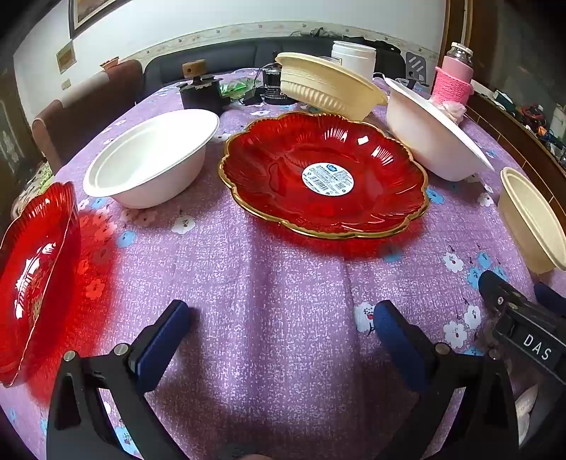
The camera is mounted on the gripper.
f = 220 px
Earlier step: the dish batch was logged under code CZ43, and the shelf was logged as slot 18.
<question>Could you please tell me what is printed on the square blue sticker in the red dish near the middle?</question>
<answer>The sticker is round and white; its print isn't legible.</answer>
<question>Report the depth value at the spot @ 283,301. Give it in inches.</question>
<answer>4.3 in</answer>
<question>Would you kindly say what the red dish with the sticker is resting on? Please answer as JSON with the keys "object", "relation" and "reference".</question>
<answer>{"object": "red dish with the sticker", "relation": "on", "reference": "purple flowered cloth"}</answer>
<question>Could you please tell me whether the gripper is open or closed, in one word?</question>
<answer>Open</answer>
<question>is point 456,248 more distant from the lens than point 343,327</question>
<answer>Yes</answer>
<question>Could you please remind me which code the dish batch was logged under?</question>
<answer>CZ43</answer>
